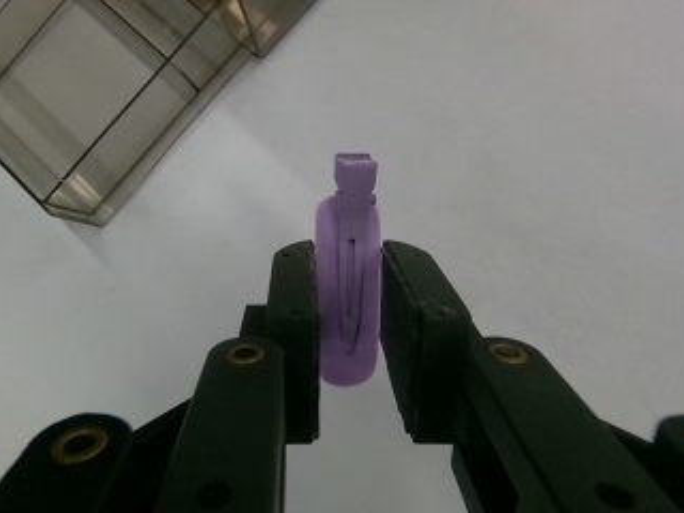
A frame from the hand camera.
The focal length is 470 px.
**Question:** What is the true 3D distance from the point at [234, 300] to the point at [392, 150] (inches)?
**Answer:** 3.2 inches

**Question:** depth of the point at [362, 289]
In inches, please.
**Answer:** 3.8 inches

**Question:** How far do you reckon the point at [362, 289] is from the point at [293, 328] (inches)?
**Answer:** 1.0 inches

**Question:** how much further back is the point at [140, 131] compared to the point at [293, 328]
In inches, please.
**Answer:** 3.4 inches

**Question:** Please determine how far apart the point at [424, 195] and the point at [60, 167] are. In inches, please.
**Answer:** 5.6 inches

